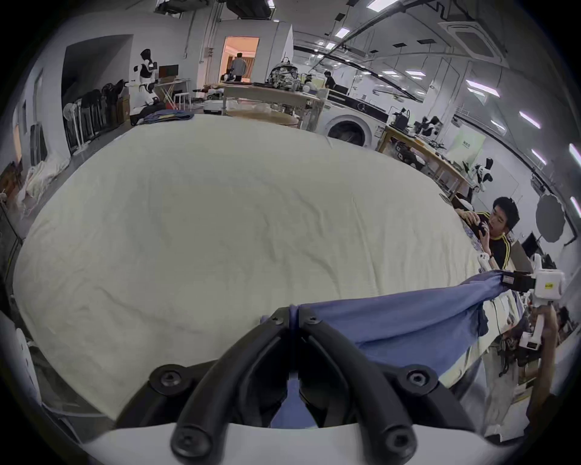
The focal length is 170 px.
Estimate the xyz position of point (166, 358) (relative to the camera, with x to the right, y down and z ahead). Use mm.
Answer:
(-155, 156, 139)

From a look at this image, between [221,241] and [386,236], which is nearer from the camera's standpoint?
[221,241]

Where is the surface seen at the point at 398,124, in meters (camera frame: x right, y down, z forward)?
(1.321, -1.333, 1.571)

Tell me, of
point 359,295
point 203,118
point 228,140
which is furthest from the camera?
point 203,118

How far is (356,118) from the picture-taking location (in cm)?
117.1

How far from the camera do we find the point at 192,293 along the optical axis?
7.99 inches

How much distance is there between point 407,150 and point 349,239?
4.636 meters

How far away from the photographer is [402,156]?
11.565 feet

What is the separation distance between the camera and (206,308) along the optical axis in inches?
7.80

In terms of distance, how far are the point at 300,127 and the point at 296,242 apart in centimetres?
159.7

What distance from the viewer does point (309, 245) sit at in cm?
31.3

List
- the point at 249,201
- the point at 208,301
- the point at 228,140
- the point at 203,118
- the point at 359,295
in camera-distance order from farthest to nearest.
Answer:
the point at 203,118 → the point at 228,140 → the point at 249,201 → the point at 359,295 → the point at 208,301

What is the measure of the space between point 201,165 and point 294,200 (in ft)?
0.872

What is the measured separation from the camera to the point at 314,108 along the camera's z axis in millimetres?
1251

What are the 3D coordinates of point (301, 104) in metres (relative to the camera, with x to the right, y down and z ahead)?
(0.095, -1.141, 1.254)

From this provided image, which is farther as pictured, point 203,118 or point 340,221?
point 203,118

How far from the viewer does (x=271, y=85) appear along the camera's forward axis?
114.7 cm

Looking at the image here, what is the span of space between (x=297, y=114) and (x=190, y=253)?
1777 mm

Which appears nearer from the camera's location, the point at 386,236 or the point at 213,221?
the point at 213,221

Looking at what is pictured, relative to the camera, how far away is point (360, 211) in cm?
42.9

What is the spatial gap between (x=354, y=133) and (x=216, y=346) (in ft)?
5.466

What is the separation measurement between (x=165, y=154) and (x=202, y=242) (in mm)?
370

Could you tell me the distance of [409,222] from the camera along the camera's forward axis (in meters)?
0.468
